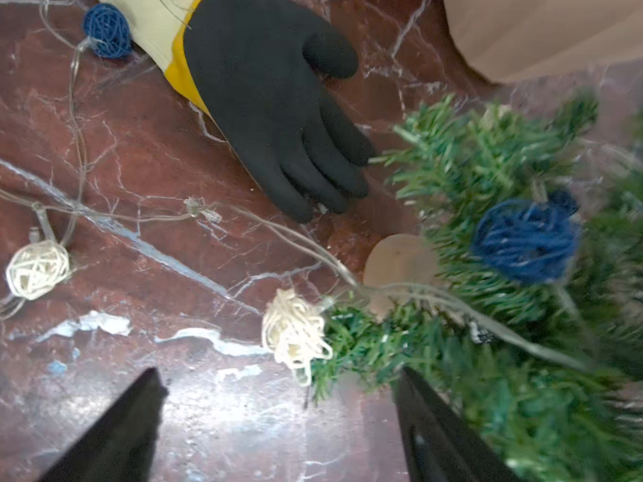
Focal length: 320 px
Query: If I drag the glove straight away from the blue ball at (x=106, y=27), which way does it move in the image, left or right?
Result: Right.
Query: After rotating the image a quarter turn to the right, would the blue ball sit below or above the glove?
Result: Above.
